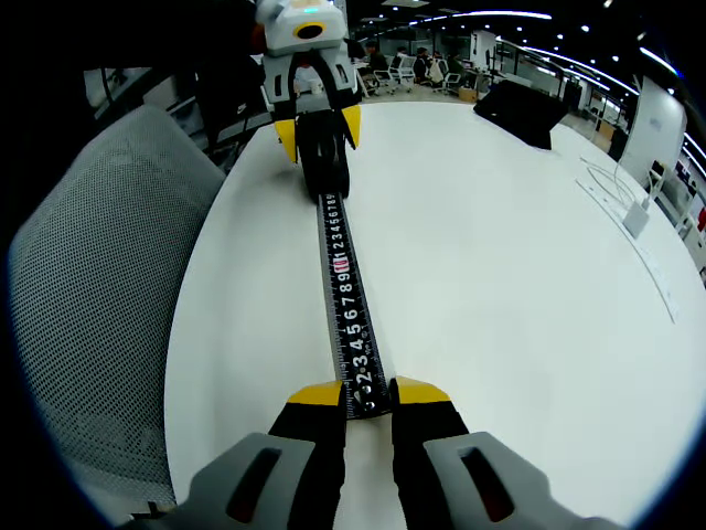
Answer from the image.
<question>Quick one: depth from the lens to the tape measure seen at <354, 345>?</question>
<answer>Approximately 13.2 centimetres</answer>
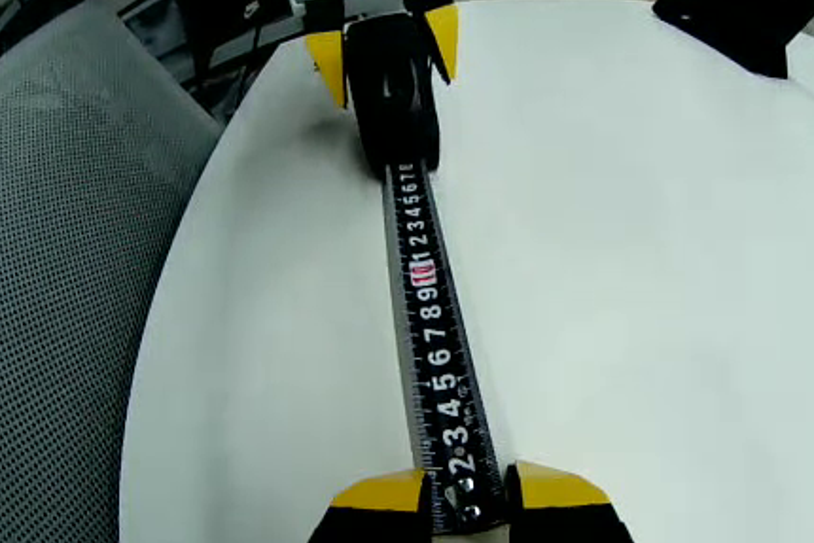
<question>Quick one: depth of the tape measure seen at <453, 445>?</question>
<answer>Approximately 12.3 centimetres</answer>
